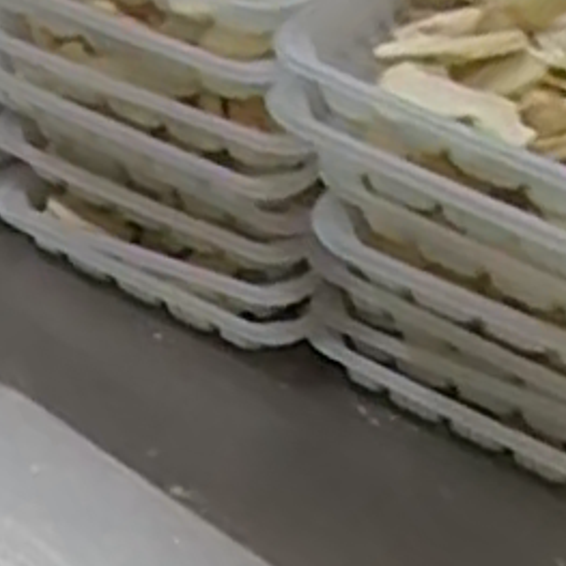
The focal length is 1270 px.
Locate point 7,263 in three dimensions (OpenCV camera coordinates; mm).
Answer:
(-124, -9, 564)

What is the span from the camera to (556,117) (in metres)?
0.389

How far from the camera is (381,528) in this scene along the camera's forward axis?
18.79 inches

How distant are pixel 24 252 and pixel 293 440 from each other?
0.156 meters

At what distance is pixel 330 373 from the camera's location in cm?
52.7

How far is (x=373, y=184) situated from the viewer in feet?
1.379

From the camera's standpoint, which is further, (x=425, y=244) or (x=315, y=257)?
(x=315, y=257)

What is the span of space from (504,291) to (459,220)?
0.111 feet

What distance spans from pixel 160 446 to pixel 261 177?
0.113 metres

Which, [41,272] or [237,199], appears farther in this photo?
[41,272]

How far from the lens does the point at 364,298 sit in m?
0.494

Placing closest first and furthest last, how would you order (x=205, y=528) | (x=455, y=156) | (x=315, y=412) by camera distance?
1. (x=455, y=156)
2. (x=205, y=528)
3. (x=315, y=412)

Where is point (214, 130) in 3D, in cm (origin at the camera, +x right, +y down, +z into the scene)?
(-2.5, -5.6, 46.4)

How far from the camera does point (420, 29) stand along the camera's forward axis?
435mm

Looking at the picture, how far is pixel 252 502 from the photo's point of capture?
48.0cm

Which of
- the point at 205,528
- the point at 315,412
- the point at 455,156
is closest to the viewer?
the point at 455,156

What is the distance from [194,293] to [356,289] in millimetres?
78

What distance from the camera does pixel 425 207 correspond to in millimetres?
413

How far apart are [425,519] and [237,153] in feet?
0.505

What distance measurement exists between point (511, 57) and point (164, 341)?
20.5 cm

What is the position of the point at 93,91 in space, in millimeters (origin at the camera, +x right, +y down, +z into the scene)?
(-72, -73, 479)

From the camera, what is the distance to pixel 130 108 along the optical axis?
1.552 ft

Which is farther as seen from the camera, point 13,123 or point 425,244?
point 13,123
